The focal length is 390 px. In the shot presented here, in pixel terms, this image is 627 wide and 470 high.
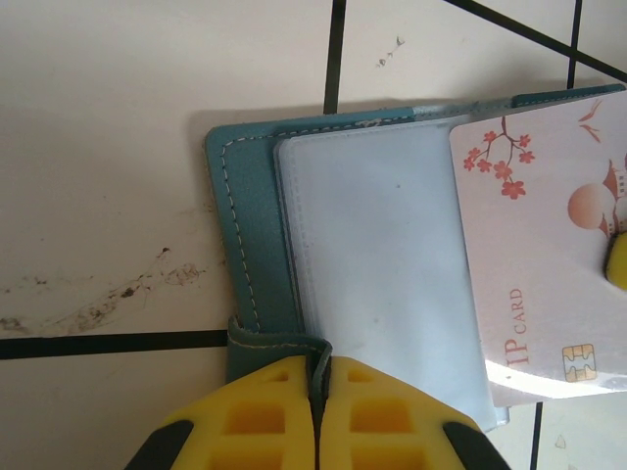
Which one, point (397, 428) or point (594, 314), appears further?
point (594, 314)

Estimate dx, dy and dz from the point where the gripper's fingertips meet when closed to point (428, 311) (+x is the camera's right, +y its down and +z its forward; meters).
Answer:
(0.030, -0.014, 0.011)

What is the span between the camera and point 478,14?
12.1cm

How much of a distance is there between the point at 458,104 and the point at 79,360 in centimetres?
11.7

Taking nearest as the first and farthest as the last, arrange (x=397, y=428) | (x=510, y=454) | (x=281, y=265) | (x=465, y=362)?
(x=397, y=428)
(x=281, y=265)
(x=465, y=362)
(x=510, y=454)

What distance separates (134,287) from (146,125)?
0.112 ft

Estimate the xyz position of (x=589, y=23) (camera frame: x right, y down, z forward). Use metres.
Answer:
(0.105, -0.081, 0.146)

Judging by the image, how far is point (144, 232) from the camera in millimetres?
82

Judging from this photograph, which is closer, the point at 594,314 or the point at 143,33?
the point at 143,33

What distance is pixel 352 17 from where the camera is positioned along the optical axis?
0.10 m

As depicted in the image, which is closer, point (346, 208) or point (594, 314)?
point (346, 208)

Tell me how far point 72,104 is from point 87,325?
0.144ft

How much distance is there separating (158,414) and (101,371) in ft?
0.05

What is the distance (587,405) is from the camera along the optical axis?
0.527 feet

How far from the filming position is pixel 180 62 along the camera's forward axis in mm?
83

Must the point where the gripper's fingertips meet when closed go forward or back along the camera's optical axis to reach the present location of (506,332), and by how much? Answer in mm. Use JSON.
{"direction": "forward", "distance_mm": 20}

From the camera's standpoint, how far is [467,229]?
10.8 centimetres

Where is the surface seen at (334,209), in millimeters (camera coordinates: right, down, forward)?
(5, -7, 92)

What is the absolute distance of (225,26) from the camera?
0.284 feet

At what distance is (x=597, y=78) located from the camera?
15.0cm

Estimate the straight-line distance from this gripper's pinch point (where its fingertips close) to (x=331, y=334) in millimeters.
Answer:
11

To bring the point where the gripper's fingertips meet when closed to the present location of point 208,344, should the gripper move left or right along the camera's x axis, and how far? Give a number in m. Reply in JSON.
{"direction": "left", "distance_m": 0.025}

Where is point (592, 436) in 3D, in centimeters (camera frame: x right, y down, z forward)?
(12.0, 8.5, 16.4)

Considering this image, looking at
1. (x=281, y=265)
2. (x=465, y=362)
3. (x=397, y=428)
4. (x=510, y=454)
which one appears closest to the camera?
(x=397, y=428)

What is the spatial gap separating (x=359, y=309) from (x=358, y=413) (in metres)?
0.03

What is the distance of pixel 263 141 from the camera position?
0.09 metres

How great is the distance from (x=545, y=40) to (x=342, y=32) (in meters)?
0.08
